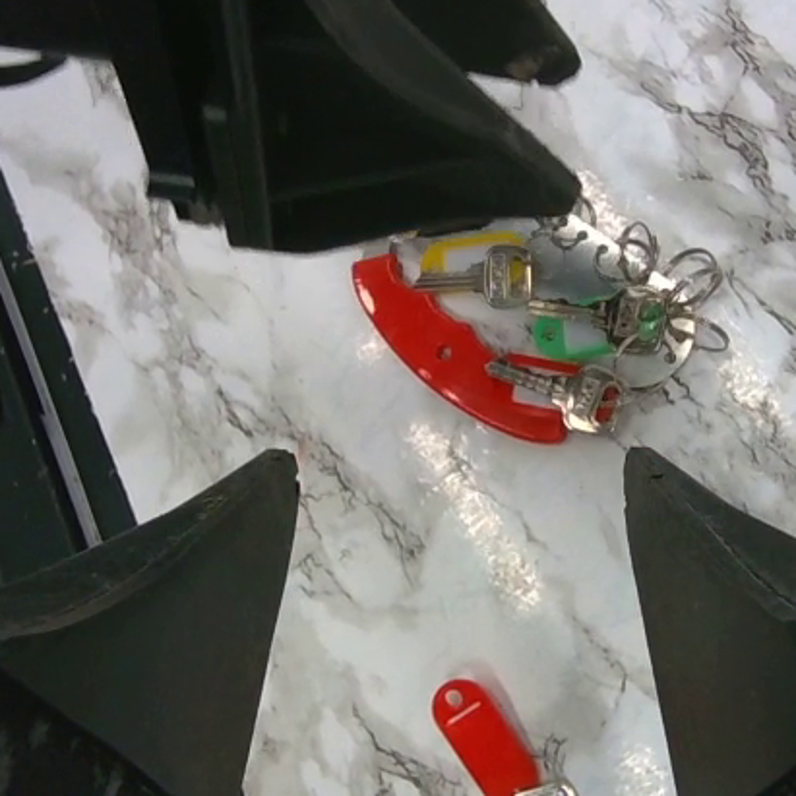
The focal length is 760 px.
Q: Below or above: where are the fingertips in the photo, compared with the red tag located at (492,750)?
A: above
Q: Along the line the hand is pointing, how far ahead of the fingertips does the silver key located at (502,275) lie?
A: ~14.0 cm
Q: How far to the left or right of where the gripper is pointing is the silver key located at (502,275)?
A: 1.3 cm right
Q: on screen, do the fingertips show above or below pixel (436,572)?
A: above
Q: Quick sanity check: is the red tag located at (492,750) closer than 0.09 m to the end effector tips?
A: no
